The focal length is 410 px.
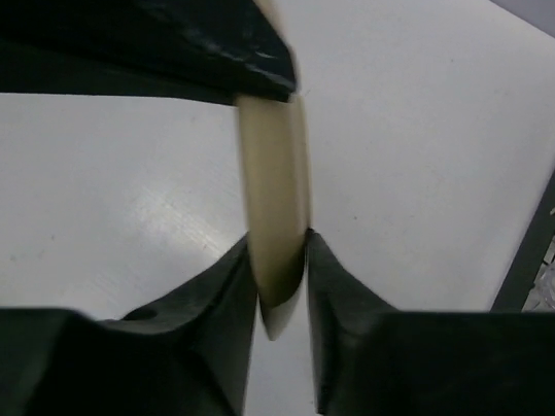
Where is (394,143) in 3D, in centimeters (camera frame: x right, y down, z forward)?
(13.6, -7.5, 46.1)

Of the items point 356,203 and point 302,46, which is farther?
point 302,46

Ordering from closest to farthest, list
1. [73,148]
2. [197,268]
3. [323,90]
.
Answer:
[197,268] → [73,148] → [323,90]

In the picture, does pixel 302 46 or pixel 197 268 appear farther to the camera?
pixel 302 46

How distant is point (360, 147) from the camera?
1.491 ft

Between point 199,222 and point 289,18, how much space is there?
298 millimetres

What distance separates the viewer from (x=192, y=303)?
3.35 inches

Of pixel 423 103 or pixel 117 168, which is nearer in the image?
pixel 117 168

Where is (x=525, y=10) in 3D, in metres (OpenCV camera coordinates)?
(0.357, -0.284, 0.550)

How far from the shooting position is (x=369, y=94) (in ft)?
1.583

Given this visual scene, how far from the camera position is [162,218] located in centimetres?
40.6

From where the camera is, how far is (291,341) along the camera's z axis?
1.231 ft

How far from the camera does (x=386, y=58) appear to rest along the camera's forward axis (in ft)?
1.660

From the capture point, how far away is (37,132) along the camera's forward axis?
0.427m

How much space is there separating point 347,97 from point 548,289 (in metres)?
0.289

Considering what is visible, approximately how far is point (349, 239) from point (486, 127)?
235 millimetres

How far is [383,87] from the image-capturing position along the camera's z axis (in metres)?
0.489

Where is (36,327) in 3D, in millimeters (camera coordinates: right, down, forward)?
(-20, 10, 35)

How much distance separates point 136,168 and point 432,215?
318 millimetres

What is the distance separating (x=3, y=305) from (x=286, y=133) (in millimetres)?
365

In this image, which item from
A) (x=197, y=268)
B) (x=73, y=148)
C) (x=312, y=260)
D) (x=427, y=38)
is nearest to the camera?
(x=312, y=260)

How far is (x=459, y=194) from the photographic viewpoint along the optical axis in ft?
1.458

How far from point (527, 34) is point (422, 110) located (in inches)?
9.10
